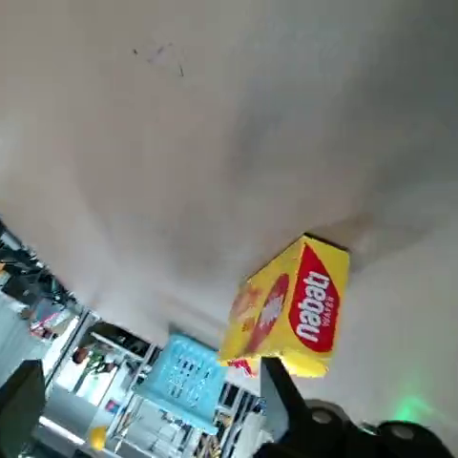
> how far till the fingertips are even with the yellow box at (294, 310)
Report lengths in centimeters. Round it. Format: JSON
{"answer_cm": 9}
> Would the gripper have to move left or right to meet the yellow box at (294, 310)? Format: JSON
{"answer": "right"}
